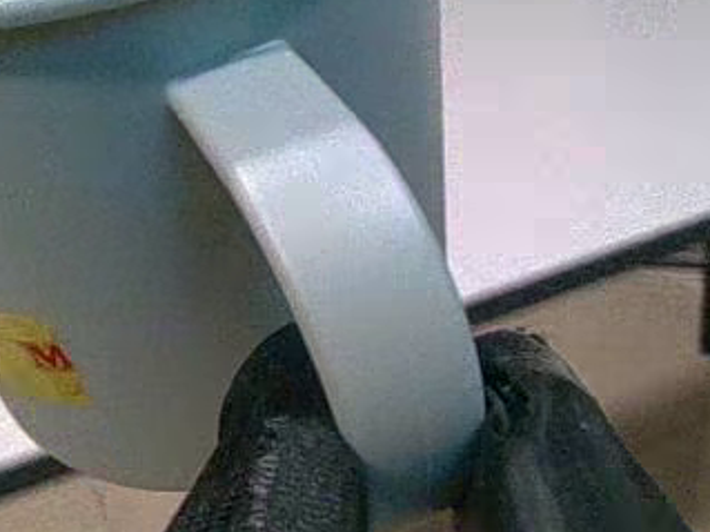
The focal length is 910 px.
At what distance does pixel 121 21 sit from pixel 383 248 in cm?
3.0

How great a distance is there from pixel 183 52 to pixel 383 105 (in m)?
0.030

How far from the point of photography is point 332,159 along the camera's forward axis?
73 mm

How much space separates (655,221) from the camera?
0.390 metres

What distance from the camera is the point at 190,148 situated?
3.38 inches

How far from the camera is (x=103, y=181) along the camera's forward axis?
87mm

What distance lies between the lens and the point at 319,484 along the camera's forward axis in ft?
0.219

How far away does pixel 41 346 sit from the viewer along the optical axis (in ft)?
0.355

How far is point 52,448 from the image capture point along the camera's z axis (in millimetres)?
125

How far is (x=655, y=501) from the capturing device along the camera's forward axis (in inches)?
2.62

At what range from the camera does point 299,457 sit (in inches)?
2.71

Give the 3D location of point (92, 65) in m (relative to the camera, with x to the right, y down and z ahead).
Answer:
(-0.023, -0.017, 0.079)

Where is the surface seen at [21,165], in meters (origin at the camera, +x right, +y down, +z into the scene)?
(-0.032, -0.010, 0.086)

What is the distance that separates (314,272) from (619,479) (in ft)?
0.089

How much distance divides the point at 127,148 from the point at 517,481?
0.152ft

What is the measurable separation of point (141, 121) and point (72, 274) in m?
0.023

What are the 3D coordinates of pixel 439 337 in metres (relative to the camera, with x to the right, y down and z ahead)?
(0.007, 0.006, 0.071)

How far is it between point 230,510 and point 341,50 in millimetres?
49
